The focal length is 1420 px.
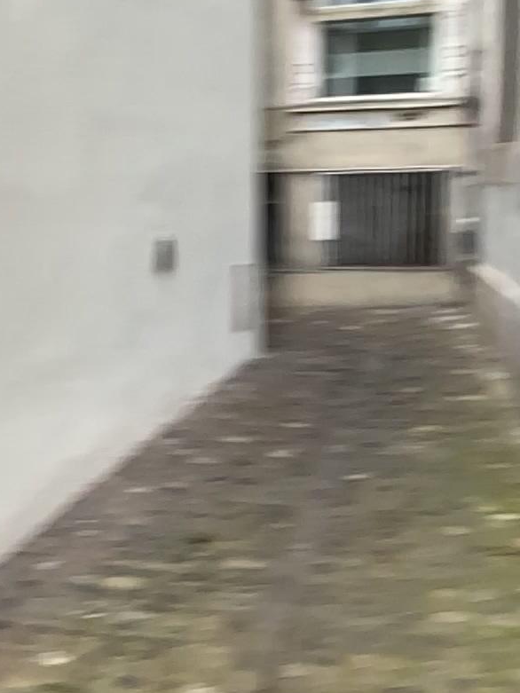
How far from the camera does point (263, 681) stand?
10.8 ft

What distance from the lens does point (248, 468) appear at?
16.1 feet

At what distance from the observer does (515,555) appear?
4.12 m

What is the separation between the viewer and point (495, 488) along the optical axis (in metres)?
4.73

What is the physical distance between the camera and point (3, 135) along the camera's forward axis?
14.0 ft

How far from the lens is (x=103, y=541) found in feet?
13.7

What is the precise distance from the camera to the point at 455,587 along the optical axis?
12.7ft

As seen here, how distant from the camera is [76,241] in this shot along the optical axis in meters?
4.83
